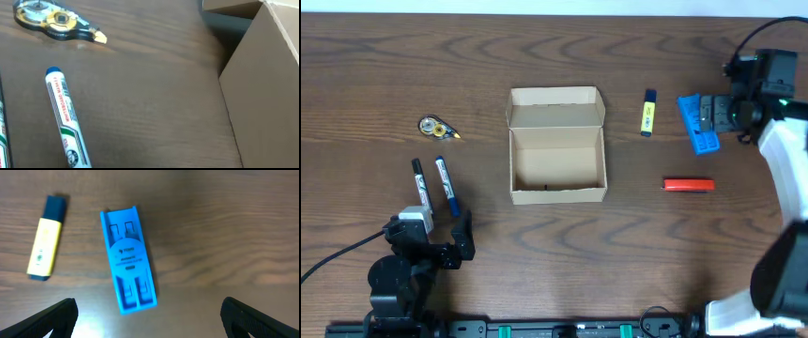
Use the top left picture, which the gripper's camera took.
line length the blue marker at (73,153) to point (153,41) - 16.4 cm
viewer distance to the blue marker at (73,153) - 21.6 cm
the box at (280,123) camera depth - 21.5 cm
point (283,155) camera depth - 20.8 cm
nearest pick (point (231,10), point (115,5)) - point (231,10)
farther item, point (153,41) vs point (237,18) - point (237,18)
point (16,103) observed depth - 24.8 cm
